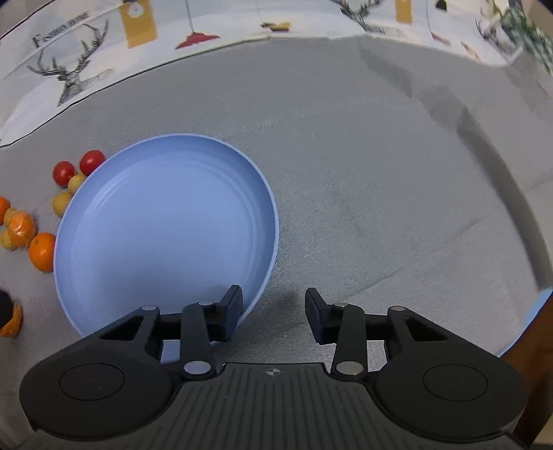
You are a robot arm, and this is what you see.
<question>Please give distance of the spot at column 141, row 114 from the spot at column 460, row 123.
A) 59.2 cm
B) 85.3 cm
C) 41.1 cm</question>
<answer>C)</answer>
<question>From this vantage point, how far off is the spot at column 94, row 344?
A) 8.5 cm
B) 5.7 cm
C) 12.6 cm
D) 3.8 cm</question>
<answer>B)</answer>
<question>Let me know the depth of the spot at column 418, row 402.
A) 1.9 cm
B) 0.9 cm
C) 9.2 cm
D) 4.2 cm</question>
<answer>D)</answer>
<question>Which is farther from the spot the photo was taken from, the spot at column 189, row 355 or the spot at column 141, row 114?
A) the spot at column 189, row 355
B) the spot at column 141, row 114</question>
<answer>B)</answer>
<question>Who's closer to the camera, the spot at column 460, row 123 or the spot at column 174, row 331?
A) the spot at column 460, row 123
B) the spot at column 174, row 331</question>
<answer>B)</answer>
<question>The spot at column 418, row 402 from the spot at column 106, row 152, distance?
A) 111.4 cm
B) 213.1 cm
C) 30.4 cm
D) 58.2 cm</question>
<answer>C)</answer>
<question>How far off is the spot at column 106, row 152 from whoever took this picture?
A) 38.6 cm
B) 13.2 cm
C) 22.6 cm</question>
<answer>C)</answer>
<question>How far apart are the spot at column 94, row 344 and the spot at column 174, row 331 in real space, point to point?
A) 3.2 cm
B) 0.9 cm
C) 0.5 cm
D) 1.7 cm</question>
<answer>A)</answer>
